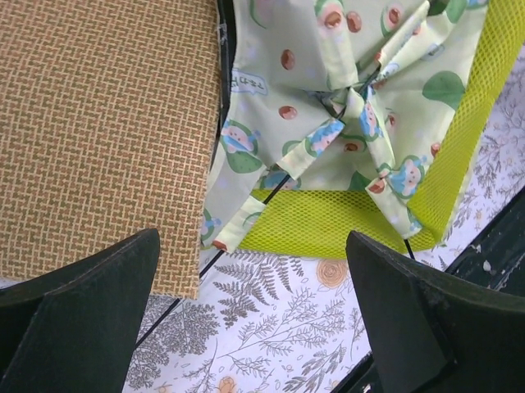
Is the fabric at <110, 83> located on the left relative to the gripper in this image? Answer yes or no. yes
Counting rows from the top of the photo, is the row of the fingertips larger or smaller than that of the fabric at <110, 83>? larger
